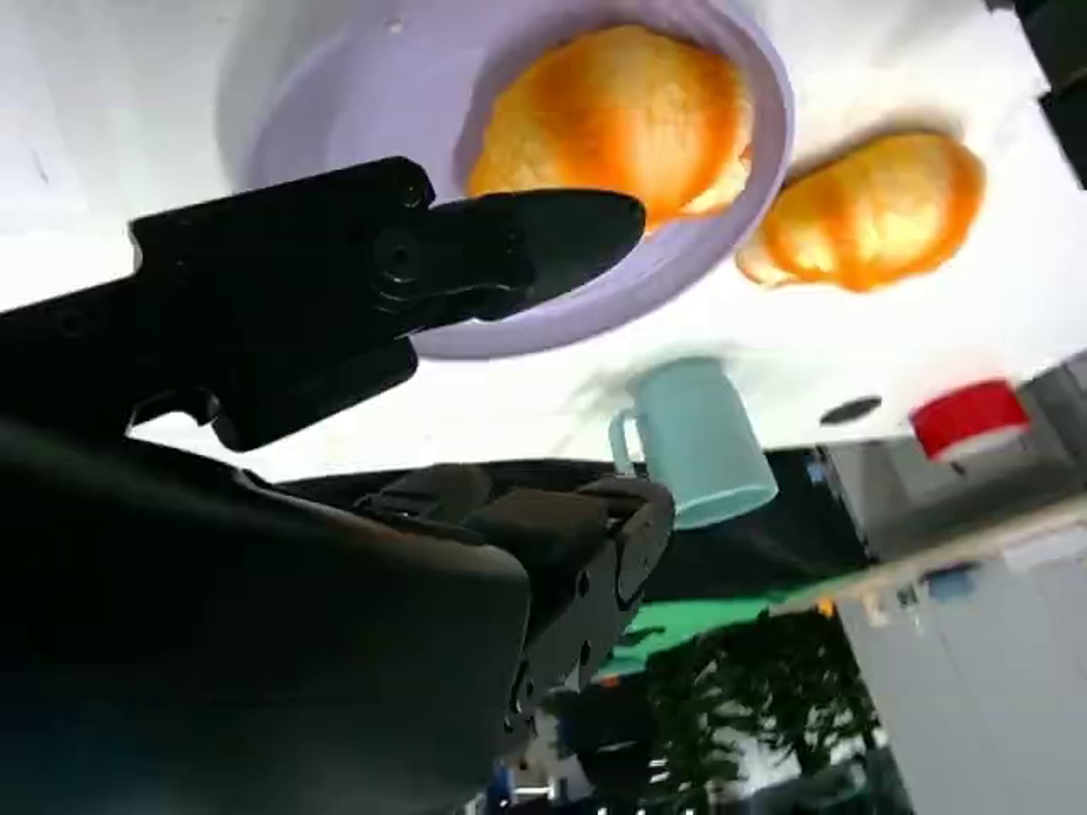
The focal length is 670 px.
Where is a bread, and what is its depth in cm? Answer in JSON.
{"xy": [632, 111], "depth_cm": 19.4}
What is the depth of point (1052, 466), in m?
1.564
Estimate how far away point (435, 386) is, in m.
0.391
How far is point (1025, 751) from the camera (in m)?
1.869
